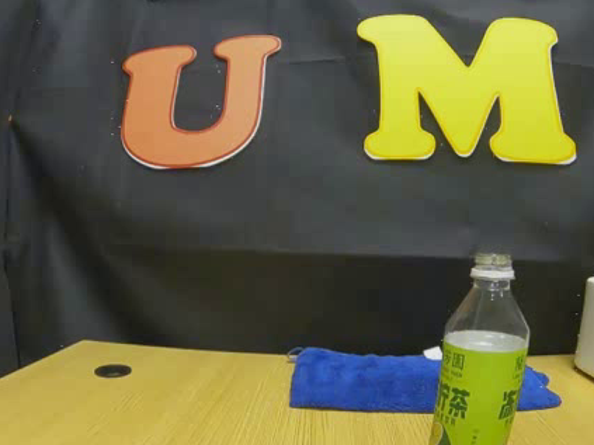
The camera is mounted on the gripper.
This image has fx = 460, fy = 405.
Input: How far is the spot at (18, 374) from me, looking through this camera?
Output: 18.8 inches.
Input: Which one is more in the foreground, the spot at (313, 202) or the spot at (558, 402)?
Output: The spot at (558, 402).
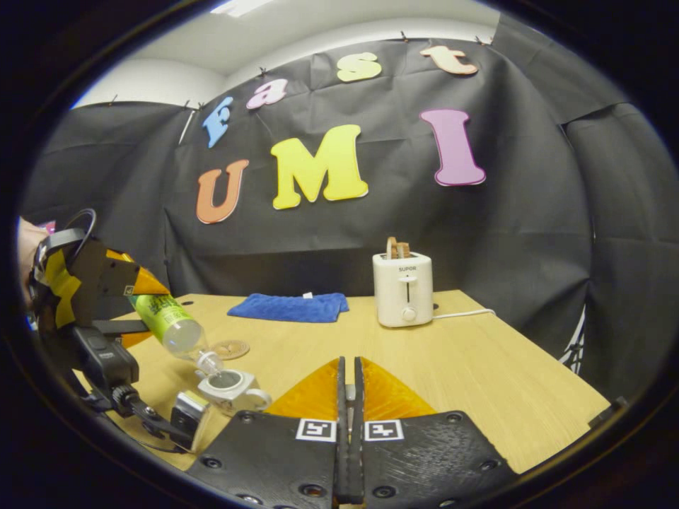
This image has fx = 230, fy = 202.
Input: How far is the spot at (466, 309) from me, looking through this camera?
Output: 19.2 inches.
Input: Which one is more in the foreground, the spot at (237, 351) or the spot at (441, 378)?
Output: The spot at (441, 378).
